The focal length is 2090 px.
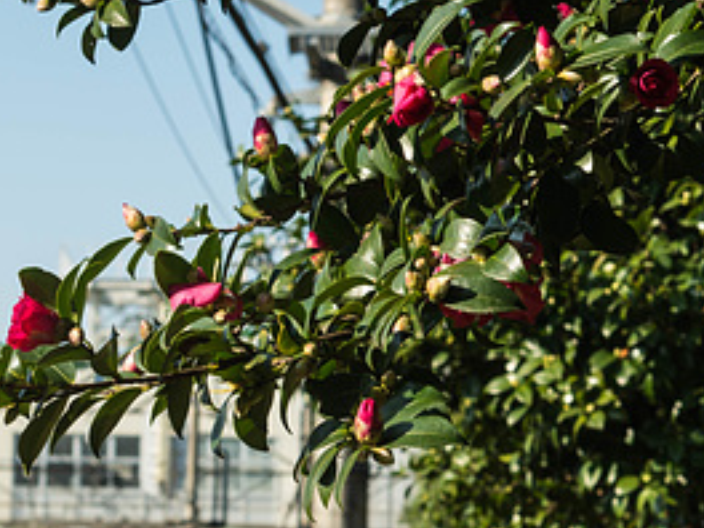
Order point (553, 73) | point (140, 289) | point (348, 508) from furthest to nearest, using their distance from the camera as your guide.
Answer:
1. point (140, 289)
2. point (348, 508)
3. point (553, 73)

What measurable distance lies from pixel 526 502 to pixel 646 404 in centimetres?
193

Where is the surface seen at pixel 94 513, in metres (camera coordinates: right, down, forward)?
(-7.35, 7.13, 59.41)

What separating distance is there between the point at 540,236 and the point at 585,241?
0.51ft

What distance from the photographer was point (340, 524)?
1157 centimetres

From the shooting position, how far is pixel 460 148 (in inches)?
149

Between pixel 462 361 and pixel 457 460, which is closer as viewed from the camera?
pixel 462 361

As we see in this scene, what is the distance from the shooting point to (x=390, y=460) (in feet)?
11.8

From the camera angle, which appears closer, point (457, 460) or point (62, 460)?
point (457, 460)

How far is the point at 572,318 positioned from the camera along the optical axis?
9.21 m

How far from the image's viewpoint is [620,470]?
909cm

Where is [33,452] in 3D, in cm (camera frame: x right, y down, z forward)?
(-59, 35, 385)

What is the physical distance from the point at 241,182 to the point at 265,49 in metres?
8.33

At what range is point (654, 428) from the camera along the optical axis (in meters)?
8.92

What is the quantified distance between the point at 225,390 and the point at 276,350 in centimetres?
12

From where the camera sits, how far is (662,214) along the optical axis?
31.3 ft

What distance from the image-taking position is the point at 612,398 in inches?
345

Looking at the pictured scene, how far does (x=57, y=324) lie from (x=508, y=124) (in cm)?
88

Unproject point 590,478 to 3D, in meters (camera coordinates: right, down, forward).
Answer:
(1.01, 0.91, 8.97)

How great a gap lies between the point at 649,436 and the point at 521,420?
2.22 feet

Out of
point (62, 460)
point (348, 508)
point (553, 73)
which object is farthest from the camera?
point (62, 460)

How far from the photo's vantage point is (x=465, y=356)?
9.34 metres

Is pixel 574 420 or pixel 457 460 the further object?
pixel 457 460
